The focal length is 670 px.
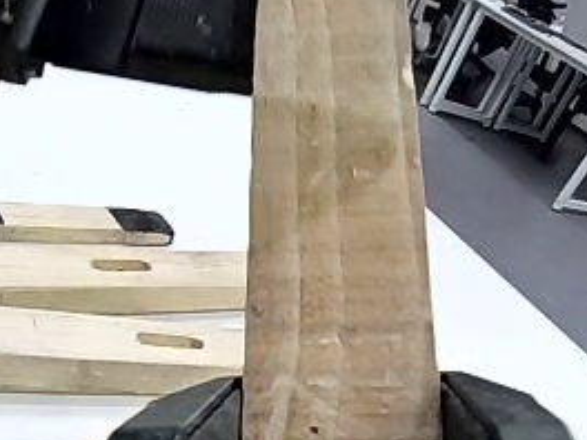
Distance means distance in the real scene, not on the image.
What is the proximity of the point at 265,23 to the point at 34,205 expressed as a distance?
0.966 ft

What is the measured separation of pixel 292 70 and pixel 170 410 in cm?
6.6

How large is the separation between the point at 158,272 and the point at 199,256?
3.5 cm

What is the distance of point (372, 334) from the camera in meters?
0.098

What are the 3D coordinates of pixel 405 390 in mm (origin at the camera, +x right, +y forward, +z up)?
(16, 93, -24)

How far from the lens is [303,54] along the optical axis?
0.126 meters

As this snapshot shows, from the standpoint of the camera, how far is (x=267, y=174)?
0.115 meters

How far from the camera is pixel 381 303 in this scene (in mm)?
101

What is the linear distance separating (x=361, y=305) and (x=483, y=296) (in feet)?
1.516

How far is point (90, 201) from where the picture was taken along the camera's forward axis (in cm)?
44.8

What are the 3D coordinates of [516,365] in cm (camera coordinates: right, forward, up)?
(15.9, 45.9, -10.2)

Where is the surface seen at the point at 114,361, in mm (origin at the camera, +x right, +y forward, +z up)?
(-77, 291, -61)

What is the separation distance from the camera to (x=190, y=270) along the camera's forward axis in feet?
1.231

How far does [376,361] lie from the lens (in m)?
0.096

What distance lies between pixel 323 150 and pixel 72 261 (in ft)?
0.828

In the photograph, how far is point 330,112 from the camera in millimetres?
120

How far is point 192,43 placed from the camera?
5.53 inches

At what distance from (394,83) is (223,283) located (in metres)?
0.269
